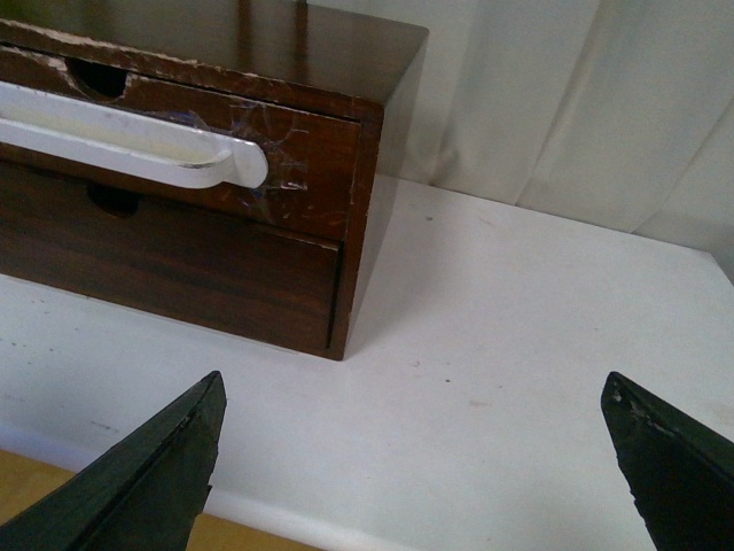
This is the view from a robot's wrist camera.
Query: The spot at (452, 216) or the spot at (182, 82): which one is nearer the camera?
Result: spot at (182, 82)
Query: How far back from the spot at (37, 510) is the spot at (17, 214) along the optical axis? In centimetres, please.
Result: 28.4
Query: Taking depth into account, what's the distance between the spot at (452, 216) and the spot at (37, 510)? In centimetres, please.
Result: 57.6
